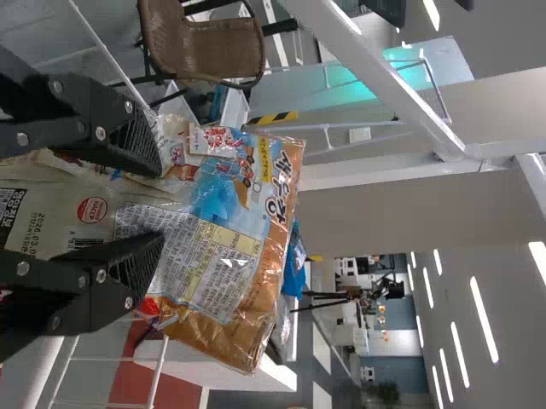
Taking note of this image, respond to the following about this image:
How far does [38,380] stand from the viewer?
23.9 cm

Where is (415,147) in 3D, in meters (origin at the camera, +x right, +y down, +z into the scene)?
(0.734, -0.292, 1.780)

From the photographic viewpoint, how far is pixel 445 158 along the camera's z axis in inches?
9.61

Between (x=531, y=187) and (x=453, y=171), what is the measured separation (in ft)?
0.16

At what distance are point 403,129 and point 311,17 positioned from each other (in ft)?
5.60

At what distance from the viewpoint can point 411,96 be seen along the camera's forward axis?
204mm

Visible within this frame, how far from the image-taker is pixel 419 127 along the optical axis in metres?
0.22

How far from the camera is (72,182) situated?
0.16m

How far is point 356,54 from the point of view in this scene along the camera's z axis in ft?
0.60

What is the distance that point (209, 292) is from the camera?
0.16 meters

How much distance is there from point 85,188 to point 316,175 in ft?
0.55

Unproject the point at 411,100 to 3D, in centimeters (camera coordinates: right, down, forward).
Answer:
(8.3, -6.3, 20.6)

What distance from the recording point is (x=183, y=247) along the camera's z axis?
6.18 inches

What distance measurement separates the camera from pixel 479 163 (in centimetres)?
24.2

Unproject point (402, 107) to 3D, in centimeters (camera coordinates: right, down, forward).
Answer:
(7.9, -6.0, 21.1)

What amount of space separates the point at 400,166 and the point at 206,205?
15.9cm
